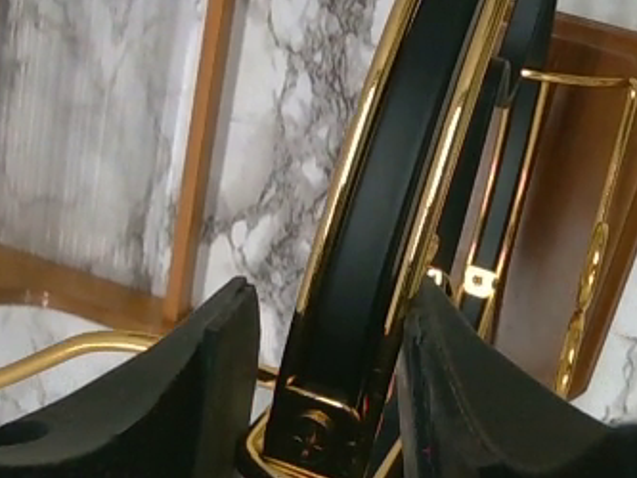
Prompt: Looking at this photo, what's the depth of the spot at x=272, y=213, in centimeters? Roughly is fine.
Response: About 44 centimeters from the camera.

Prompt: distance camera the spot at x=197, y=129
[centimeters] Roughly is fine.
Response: Roughly 43 centimeters.

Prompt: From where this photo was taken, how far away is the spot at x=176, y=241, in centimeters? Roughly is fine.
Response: The depth is 45 centimeters.

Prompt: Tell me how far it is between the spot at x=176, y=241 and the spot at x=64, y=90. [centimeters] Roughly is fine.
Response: 12 centimeters

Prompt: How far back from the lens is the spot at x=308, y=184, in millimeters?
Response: Roughly 428 millimeters.

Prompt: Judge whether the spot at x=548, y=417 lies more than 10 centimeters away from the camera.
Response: No

